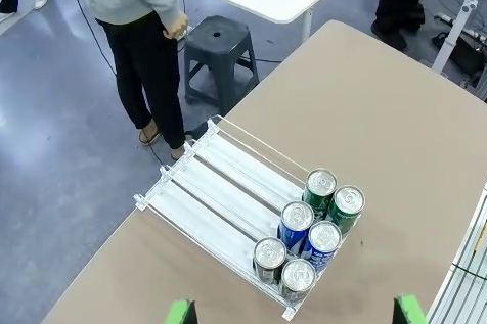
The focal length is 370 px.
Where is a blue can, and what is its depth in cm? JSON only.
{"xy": [298, 215], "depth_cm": 57.8}
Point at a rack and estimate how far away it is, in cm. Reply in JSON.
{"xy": [225, 194], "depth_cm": 73.1}
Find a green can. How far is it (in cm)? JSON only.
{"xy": [348, 202], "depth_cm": 59.5}
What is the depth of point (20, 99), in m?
1.875
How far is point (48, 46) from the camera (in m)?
2.111
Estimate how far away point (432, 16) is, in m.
2.601
